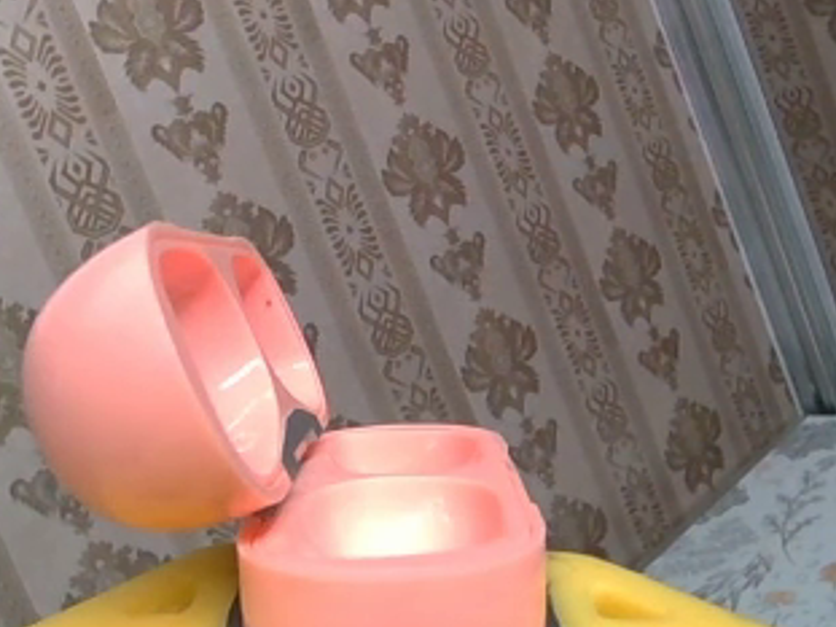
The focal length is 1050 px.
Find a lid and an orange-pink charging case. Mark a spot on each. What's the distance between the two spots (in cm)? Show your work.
Lid: at (168, 367), depth ≈ 7.0 cm
Orange-pink charging case: at (396, 563), depth ≈ 6.6 cm
Offset in the image plane ≈ 1.9 cm
Depth offset = 7.0 - 6.6 = 0.4 cm
Total distance = √(offset in the image plane² + depth offset²) = √(1.9² + 0.4²) = 1.9 cm
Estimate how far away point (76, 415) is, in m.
0.07
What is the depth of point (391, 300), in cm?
64.2
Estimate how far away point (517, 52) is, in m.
0.73
